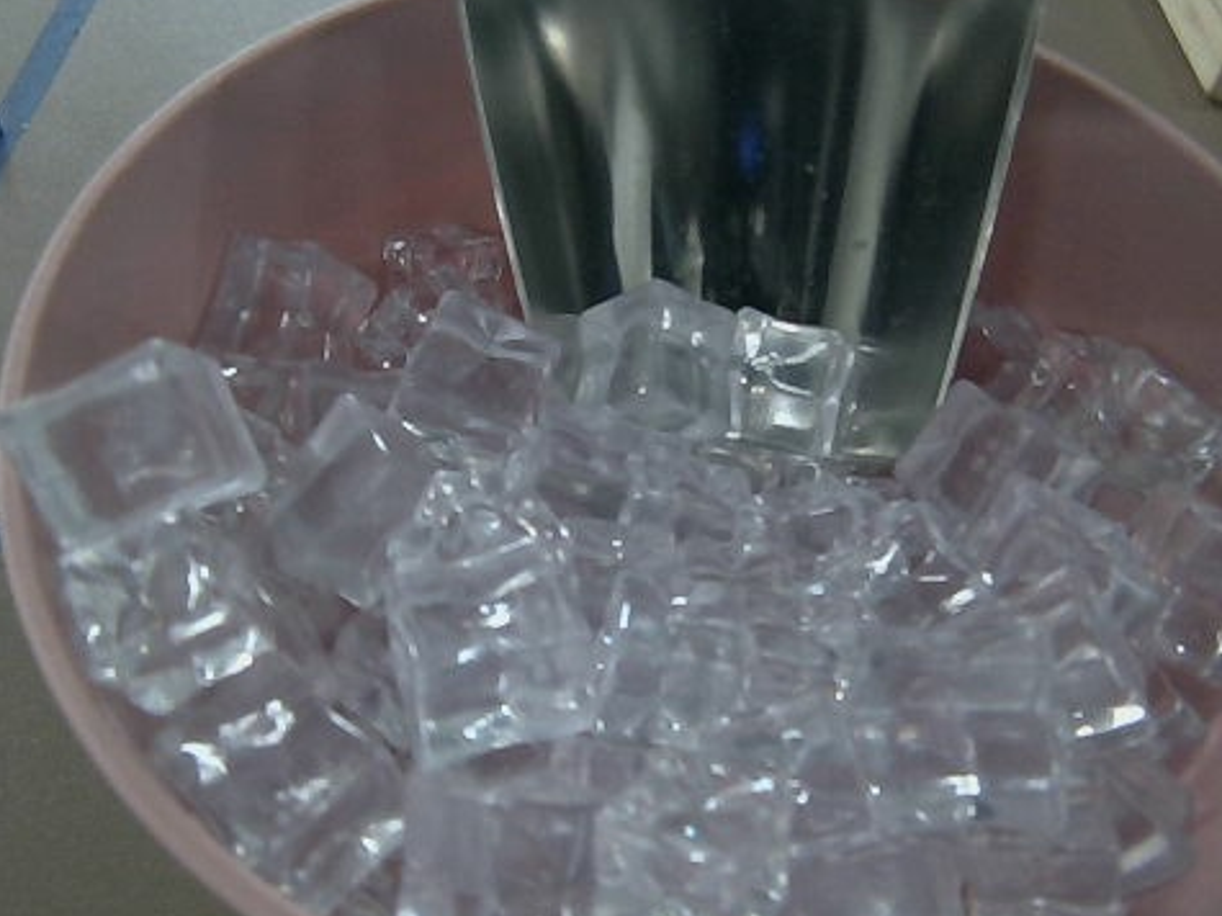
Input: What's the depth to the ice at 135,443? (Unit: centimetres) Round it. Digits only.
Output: 18
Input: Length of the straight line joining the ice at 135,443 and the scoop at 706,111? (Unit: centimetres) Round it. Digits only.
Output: 11
